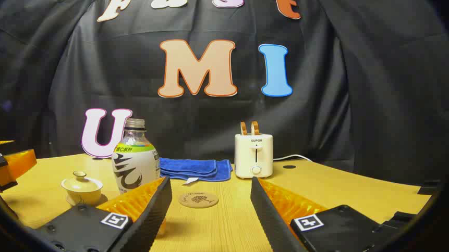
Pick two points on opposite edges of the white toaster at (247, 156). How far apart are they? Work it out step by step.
Physical size ≈ 12.3 cm
Edge pixels: (234, 156), (272, 156)
Size in pixels = 272 − 234 = 38 px
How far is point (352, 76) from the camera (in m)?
0.665
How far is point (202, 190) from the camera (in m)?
0.411
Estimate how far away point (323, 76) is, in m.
0.727
